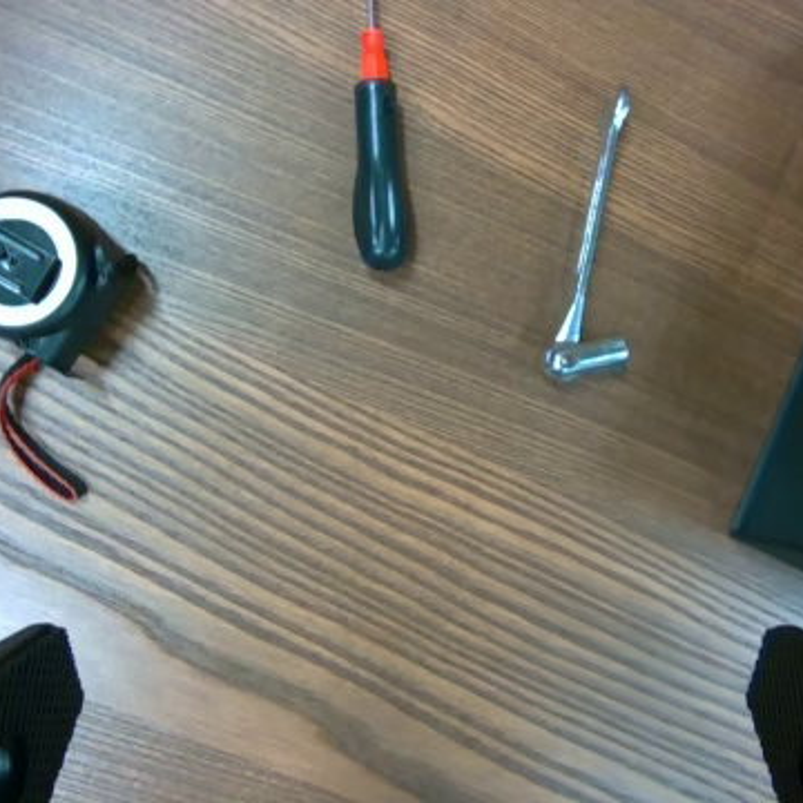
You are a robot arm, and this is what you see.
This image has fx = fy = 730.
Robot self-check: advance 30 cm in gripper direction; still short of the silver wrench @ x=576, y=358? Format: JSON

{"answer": false}

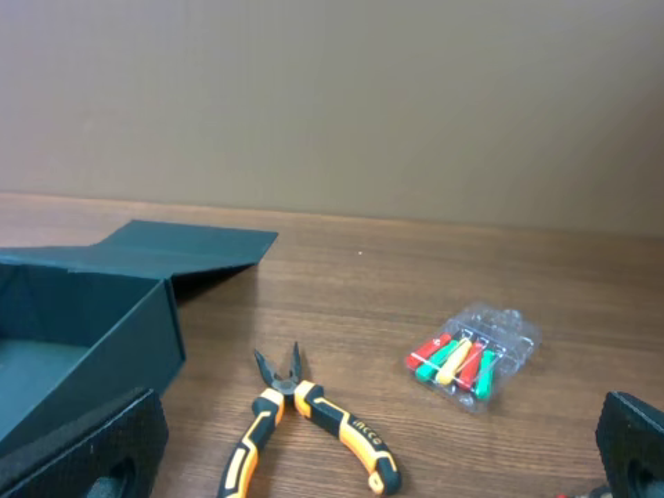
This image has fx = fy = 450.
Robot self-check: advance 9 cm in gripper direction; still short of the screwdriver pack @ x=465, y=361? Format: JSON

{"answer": true}

